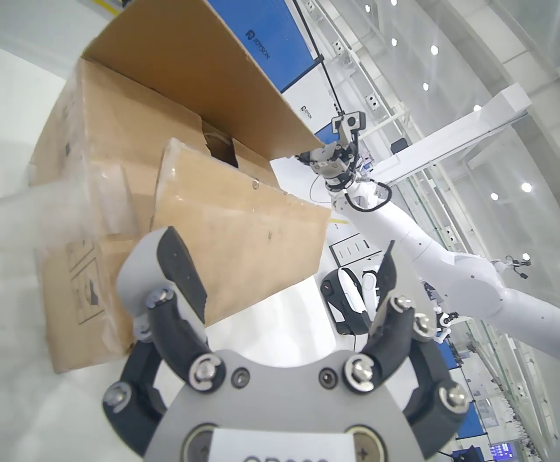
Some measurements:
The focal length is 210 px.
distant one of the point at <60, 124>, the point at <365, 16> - the point at <365, 16>
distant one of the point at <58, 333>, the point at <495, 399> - the point at <495, 399>
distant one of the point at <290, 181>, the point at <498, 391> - the point at <498, 391>
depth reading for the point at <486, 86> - 5.2 m
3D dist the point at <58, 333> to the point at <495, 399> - 8.9 m
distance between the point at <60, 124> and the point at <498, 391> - 8.9 m
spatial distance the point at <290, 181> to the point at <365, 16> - 7.5 m
